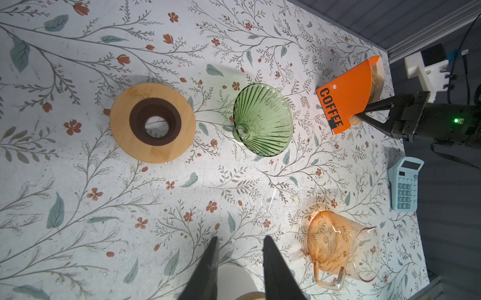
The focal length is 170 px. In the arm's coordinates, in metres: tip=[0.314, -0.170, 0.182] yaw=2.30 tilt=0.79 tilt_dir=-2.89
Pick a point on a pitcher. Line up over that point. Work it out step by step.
Pitcher: pixel (343, 243)
Spot straight below the gripper: (188, 212)
Offset right in the image ≈ 0.255 m
Offset up in the image ≈ -0.056 m
Image right, in the arm's axes = (cos(yaw), sin(yaw)) = (cos(2.30), sin(2.30)) = (-0.666, 0.746)
Image up, in the arm's axes = (-sin(yaw), cos(yaw)) = (-0.746, -0.666)
Move = offset right × image right + offset up × image up = 0.255 × (-0.666, 0.746) + (-0.056) × (-0.746, -0.666) = (-0.128, 0.228) m
Target = tip + move = (0.314, -0.170) + (-0.128, 0.228) = (0.186, 0.058) m
Distance to move = √((-0.128)² + 0.228²) = 0.261 m
Already lined up (within 0.02 m)? 0.261 ≥ 0.02, so no
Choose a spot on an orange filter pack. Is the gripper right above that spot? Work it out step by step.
Orange filter pack: pixel (344, 96)
Spot straight below the gripper: (188, 212)
Offset right in the image ≈ 0.300 m
Offset up in the image ≈ 0.212 m
Image right, in the arm's axes = (cos(yaw), sin(yaw)) = (cos(2.30), sin(2.30)) = (-0.666, 0.746)
Image up, in the arm's axes = (-sin(yaw), cos(yaw)) = (-0.746, -0.666)
Move = offset right × image right + offset up × image up = 0.300 × (-0.666, 0.746) + 0.212 × (-0.746, -0.666) = (-0.358, 0.083) m
Target = tip + move = (0.314, -0.170) + (-0.358, 0.083) = (-0.044, -0.087) m
Distance to move = √((-0.358)² + 0.083²) = 0.367 m
Lined up (within 0.02 m)? 0.367 ≥ 0.02, so no
